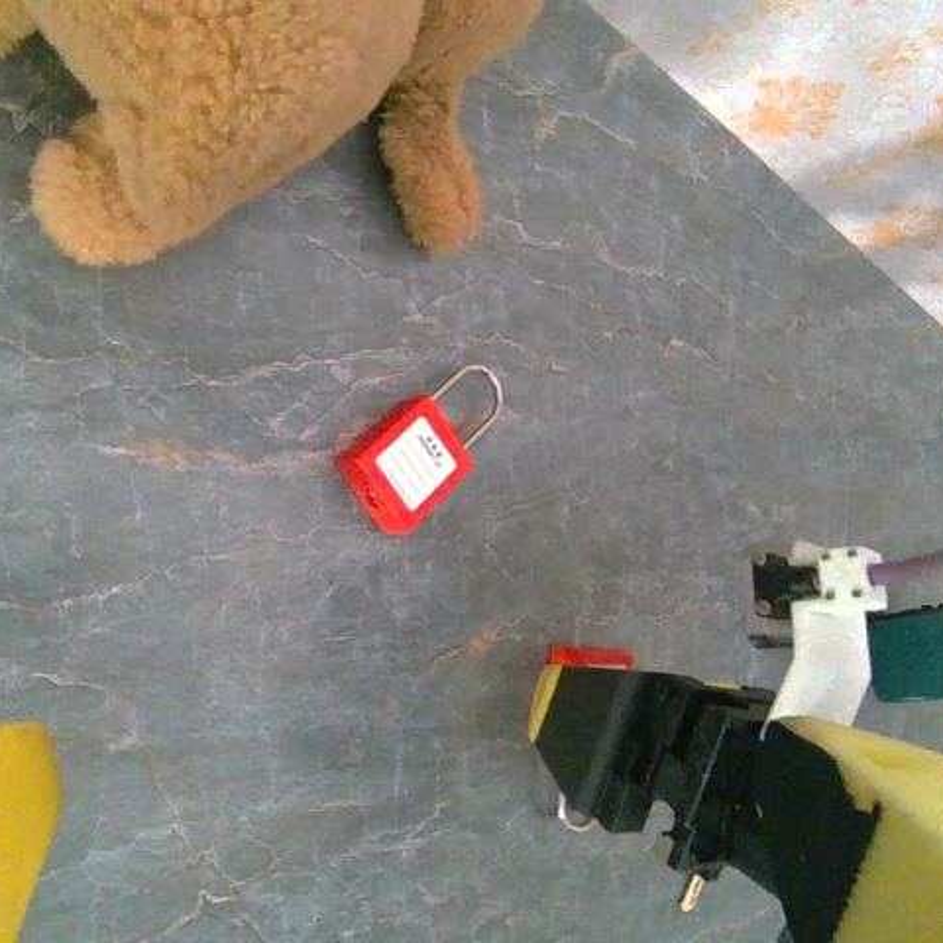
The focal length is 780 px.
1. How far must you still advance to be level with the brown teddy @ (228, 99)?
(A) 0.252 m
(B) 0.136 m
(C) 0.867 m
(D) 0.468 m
(B) 0.136 m
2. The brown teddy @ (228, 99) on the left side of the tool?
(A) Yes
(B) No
(A) Yes
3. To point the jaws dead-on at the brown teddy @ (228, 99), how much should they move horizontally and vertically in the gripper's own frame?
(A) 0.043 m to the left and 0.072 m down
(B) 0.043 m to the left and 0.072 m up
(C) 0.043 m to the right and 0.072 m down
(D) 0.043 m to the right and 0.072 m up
(B) 0.043 m to the left and 0.072 m up
